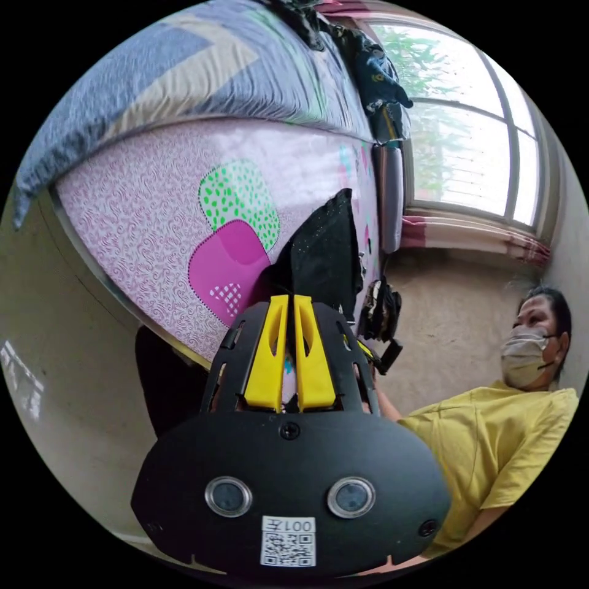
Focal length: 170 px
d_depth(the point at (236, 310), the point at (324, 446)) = 20.1 centimetres
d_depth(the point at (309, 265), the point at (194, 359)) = 22.2 centimetres
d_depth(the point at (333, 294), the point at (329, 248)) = 8.1 centimetres
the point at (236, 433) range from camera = 4.4 centimetres
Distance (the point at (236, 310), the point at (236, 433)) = 21.2 centimetres
